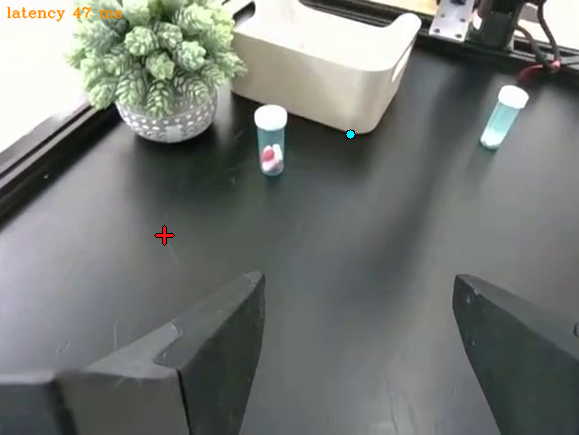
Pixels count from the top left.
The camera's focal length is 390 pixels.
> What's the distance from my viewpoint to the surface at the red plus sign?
32.8cm from the camera.
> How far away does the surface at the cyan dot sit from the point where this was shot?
Depth: 41.0cm.
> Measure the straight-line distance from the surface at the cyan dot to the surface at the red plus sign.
My estimate is 21.1cm.
